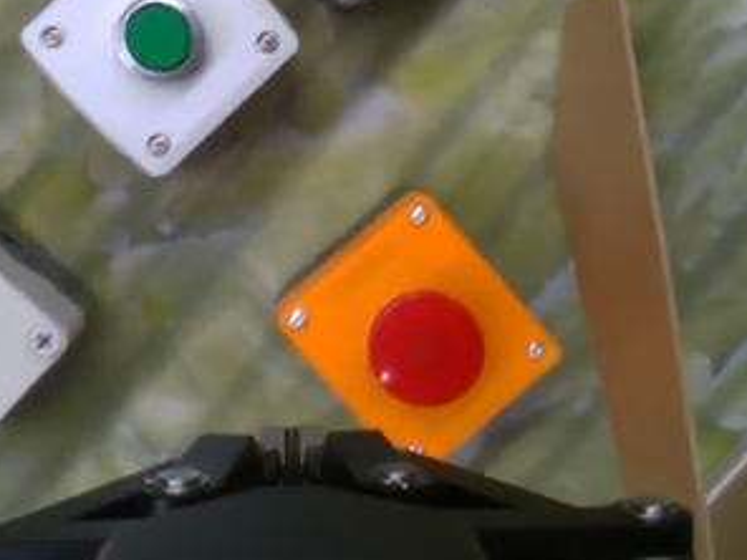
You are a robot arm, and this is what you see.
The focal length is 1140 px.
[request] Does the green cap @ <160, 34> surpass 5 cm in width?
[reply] Nope.
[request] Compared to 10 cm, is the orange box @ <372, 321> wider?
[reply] Nope.
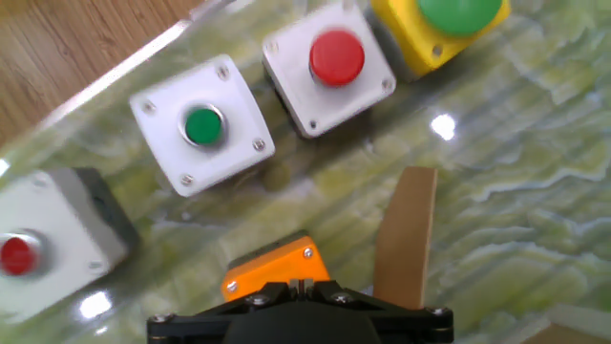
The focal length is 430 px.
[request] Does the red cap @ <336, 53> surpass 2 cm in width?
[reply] Yep.
